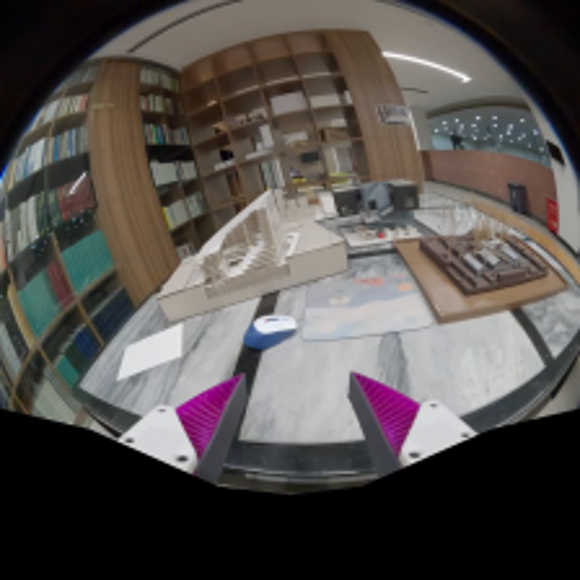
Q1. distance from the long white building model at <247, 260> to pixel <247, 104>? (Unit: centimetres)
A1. roughly 313.1 centimetres

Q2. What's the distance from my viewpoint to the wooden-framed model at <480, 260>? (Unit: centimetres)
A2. roughly 42.7 centimetres

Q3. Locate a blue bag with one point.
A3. I can't spot any blue bag.

